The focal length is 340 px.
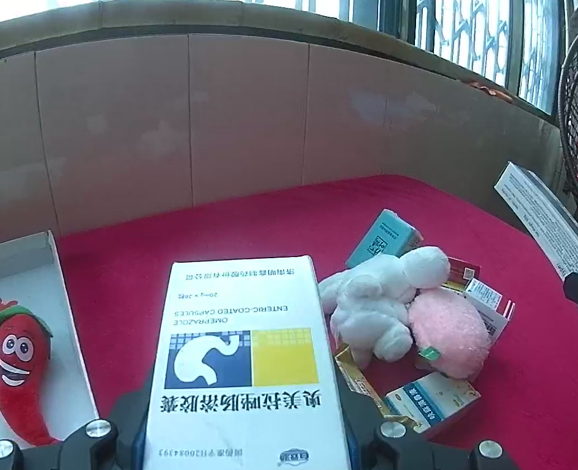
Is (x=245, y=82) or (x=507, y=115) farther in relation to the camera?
(x=507, y=115)

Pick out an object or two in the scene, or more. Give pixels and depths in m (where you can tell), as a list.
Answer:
- white medicine box (244, 370): 0.087 m
- red chili plush (18, 370): 0.158 m
- pink plush (451, 331): 0.202 m
- red cloth (529, 286): 0.373 m
- wicker hanging chair (572, 109)
- white tray (48, 263)

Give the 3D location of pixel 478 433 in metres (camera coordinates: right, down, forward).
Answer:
(0.145, 0.137, 0.193)

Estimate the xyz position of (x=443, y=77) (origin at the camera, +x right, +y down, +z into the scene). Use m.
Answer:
(0.378, -0.383, 0.709)

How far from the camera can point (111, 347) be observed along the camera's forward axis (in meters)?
0.238

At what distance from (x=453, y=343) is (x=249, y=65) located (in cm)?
43.3

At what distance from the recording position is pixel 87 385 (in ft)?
0.523

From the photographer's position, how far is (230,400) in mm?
79

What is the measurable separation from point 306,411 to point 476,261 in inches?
16.46

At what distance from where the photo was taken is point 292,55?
48.3 cm

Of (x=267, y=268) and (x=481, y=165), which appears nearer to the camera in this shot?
(x=267, y=268)

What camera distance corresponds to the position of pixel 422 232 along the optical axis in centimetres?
47.7

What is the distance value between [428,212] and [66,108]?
21.78 inches

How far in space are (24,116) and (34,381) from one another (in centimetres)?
31.6

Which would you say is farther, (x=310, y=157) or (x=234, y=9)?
(x=310, y=157)

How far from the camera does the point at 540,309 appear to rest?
33.1 cm

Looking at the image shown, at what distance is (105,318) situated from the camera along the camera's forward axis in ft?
0.871

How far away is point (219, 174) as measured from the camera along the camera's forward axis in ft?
1.628
